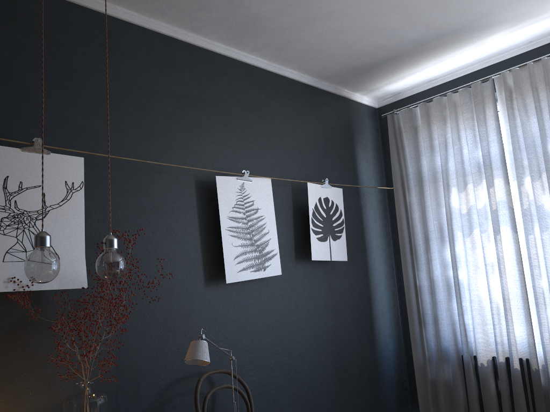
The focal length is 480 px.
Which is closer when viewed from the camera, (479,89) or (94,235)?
(94,235)

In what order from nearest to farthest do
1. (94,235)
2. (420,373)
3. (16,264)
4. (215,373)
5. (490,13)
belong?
1. (16,264)
2. (94,235)
3. (215,373)
4. (490,13)
5. (420,373)

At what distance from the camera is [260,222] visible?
10.2 ft

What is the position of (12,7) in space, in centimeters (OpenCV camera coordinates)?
(-129, -101, 234)

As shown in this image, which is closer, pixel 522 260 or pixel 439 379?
pixel 522 260

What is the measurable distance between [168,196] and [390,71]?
2.14 m

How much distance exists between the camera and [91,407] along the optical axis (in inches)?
77.7

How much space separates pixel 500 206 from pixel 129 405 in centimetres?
280

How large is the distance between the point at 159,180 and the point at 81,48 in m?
0.81

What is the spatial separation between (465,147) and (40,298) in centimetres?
310

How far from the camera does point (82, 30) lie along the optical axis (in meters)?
2.57

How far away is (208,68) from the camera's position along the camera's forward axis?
10.3 feet

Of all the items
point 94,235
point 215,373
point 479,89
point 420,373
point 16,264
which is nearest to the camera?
point 16,264

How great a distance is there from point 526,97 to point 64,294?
321cm

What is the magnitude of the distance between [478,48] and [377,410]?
9.46ft

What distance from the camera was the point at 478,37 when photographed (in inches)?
133

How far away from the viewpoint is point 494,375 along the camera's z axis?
3.44m

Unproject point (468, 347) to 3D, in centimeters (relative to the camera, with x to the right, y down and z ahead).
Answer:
(145, 101, 357)

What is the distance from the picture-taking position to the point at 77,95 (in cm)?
249

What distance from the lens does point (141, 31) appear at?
9.28 ft

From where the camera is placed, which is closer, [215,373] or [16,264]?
[16,264]

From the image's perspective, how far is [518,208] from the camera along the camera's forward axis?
335 cm

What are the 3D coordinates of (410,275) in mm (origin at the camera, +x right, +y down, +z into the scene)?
(1120, 514, 3949)
